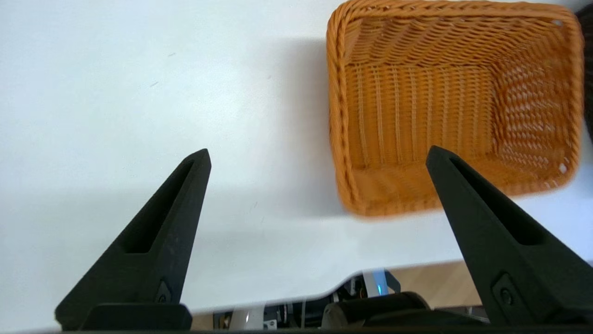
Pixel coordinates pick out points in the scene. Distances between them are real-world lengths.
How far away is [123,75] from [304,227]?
0.802 feet

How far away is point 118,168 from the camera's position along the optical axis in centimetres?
29.3

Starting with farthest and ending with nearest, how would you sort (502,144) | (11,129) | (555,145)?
(502,144) > (555,145) > (11,129)

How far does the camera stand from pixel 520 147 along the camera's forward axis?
14.46 inches

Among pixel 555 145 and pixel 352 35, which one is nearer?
pixel 352 35

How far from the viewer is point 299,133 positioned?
33.8 centimetres

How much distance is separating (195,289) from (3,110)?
24.3cm

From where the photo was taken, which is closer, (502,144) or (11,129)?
(11,129)

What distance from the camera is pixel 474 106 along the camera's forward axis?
1.243 ft

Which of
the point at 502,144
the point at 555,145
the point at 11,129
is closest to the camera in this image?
the point at 11,129

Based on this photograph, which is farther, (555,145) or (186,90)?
(555,145)

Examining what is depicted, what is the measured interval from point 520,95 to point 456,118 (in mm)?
82

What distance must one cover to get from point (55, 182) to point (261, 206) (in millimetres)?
198

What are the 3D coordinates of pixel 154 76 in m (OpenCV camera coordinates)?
(-0.146, -0.094, 0.296)

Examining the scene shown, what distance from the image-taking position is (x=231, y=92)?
1.037 ft

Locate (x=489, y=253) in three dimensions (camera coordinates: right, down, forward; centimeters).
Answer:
(5.3, 2.3, 8.4)

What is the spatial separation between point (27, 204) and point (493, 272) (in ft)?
1.192

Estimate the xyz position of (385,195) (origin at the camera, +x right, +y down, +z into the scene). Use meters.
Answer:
(0.083, 0.024, 0.295)

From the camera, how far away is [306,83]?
0.337m

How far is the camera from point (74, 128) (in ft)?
0.921

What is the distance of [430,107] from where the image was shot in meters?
0.364

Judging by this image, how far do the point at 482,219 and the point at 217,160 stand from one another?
10.69 inches

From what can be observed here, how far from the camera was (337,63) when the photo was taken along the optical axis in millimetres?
256
